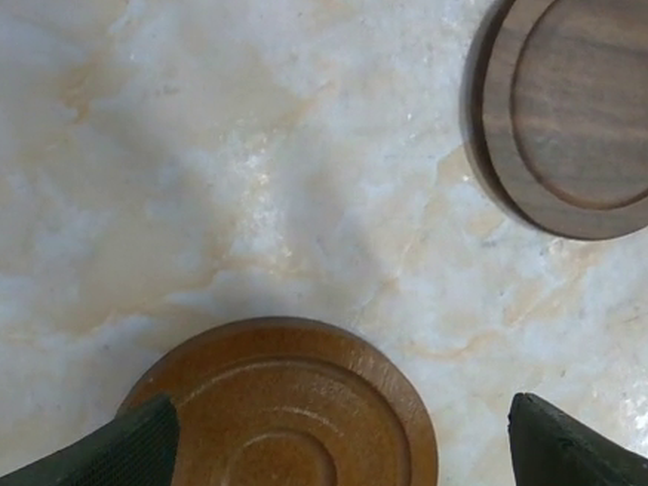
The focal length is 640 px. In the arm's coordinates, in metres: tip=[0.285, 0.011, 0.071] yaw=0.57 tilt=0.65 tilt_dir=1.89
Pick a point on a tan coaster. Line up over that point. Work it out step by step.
Tan coaster: pixel (303, 485)
Spot straight below the gripper: (312, 353)
Error right in the image ≈ -0.003 m
Error up in the image ≈ -0.047 m
Image right, in the arm's axes = (cos(yaw), sin(yaw)) = (cos(0.57), sin(0.57)) = (0.842, 0.540)
Image up, in the arm's axes = (-sin(yaw), cos(yaw)) = (-0.540, 0.842)
Move = error right · image right + error up · image up = -0.003 · (0.842, 0.540) + (-0.047) · (-0.540, 0.842) = (0.023, -0.041) m
Goal = tip + move = (0.285, 0.011) + (0.023, -0.041) = (0.308, -0.030) m
Length of the move = √(0.023² + (-0.041)²) = 0.047 m
Lined up already (within 0.02 m)? 0.047 ≥ 0.02, so no
